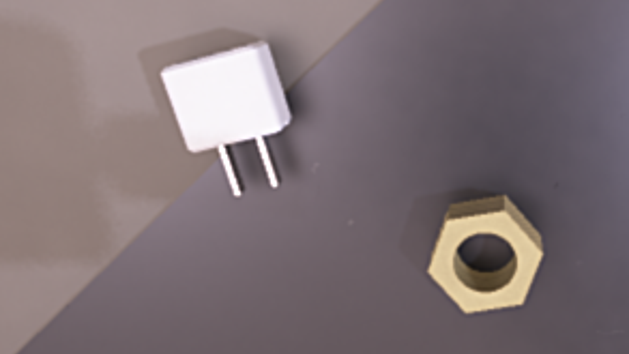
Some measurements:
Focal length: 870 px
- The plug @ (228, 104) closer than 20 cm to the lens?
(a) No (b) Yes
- a
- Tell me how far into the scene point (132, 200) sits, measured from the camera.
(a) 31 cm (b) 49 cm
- a
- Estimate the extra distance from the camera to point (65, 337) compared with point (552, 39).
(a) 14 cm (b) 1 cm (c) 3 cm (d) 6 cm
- d
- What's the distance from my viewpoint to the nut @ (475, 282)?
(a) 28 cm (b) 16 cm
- a
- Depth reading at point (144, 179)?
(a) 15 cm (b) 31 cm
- b
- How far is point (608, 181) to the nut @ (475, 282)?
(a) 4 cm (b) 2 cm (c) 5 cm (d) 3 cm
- c
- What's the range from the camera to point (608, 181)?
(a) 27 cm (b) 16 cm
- a
